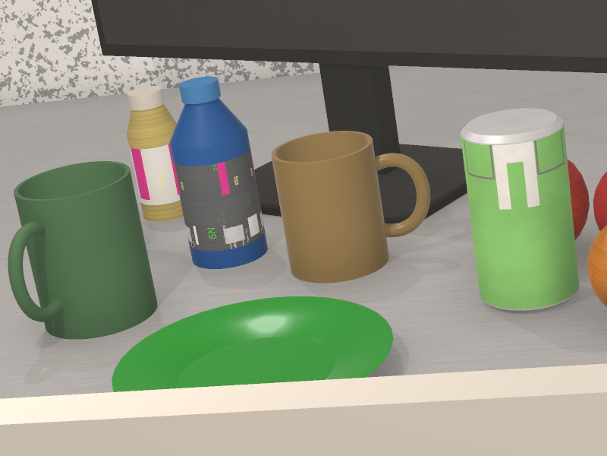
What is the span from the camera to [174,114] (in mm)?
1556

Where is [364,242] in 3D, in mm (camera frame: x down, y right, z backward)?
(11, 44, -1017)

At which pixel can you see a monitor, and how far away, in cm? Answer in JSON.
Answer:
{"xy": [364, 58], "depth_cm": 116.2}

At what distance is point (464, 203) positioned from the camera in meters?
1.137

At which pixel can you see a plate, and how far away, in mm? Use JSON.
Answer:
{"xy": [259, 346], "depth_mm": 926}

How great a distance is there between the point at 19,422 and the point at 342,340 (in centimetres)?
43.9

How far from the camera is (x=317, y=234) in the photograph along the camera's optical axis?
1010 mm

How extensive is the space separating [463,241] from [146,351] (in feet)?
0.891

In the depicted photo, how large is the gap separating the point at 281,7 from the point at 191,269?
253mm

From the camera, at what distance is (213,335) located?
3.088ft

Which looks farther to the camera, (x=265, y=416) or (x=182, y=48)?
(x=182, y=48)

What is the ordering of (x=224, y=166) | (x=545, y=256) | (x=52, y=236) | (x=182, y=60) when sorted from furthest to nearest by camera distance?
(x=182, y=60)
(x=224, y=166)
(x=52, y=236)
(x=545, y=256)

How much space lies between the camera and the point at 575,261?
3.031 ft

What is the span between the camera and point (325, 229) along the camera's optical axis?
3.305ft

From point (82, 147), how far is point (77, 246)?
1.735 ft

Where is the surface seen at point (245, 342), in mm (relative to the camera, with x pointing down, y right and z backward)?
(76, -39, -935)

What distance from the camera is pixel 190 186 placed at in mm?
1066

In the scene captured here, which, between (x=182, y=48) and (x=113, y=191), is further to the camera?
(x=182, y=48)

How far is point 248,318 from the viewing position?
0.953 metres
